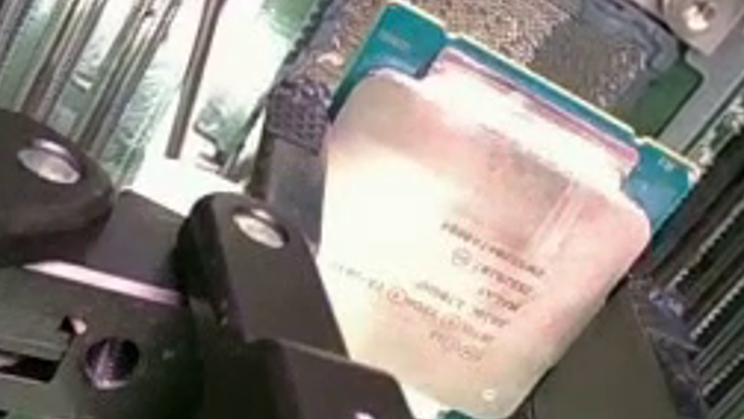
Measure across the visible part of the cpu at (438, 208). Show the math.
Real span ≈ 4.2 cm
Edges: (323, 140), (599, 305)
Apparent span = sqrt((599 - 323)^2 + (305 - 140)^2) = 322 px
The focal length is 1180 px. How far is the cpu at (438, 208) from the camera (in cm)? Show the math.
Depth = focal length * real span / apparent span = 1180 * 4.2 / 322 = 15.4 cm
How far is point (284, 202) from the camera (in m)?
0.123
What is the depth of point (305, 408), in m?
0.084
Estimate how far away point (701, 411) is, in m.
0.133
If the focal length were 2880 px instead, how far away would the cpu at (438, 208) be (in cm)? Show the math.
Depth = focal length * real span / apparent span = 2880 * 4.2 / 322 = 37.6 cm
